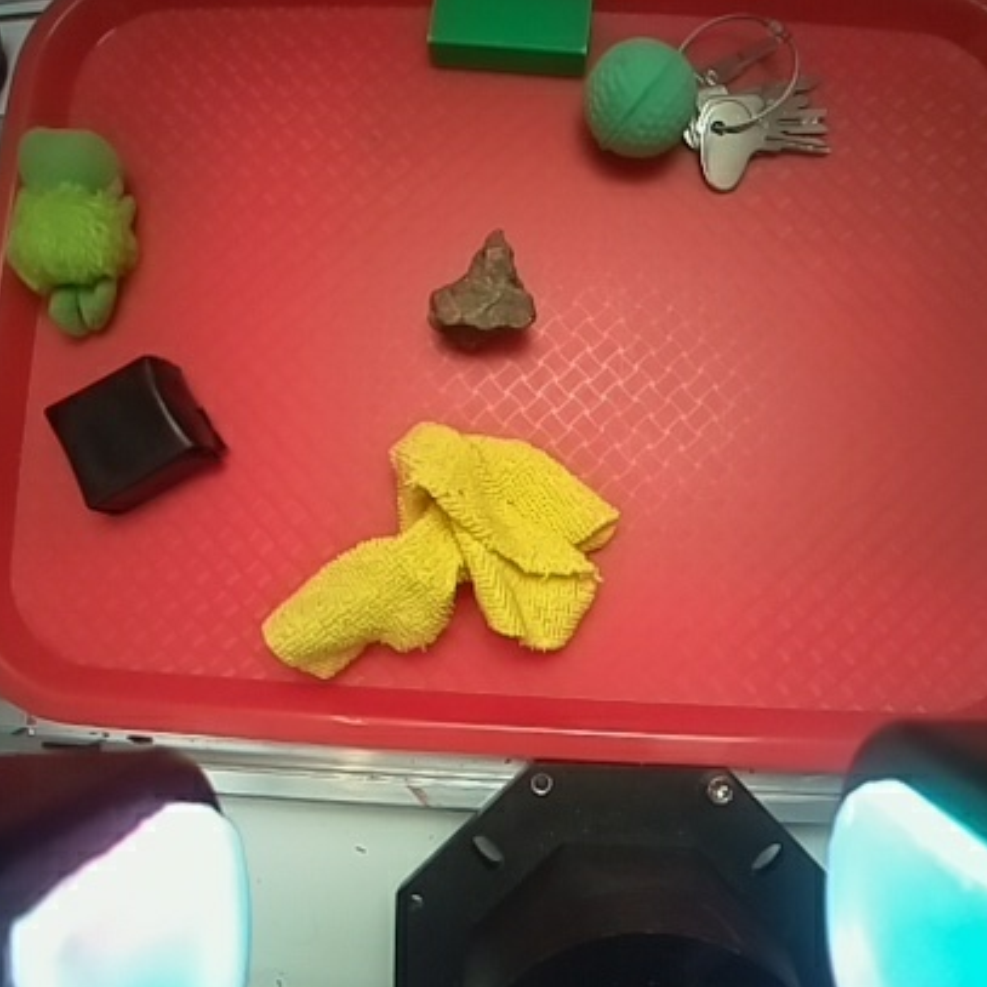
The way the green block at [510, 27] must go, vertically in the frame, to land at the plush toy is down.
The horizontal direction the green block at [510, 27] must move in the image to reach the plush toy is left.
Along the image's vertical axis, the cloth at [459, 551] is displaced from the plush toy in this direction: down.
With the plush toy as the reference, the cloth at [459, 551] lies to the right in the picture.
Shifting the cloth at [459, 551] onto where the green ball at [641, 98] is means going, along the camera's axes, 63 mm to the right, 160 mm up and 19 mm forward.
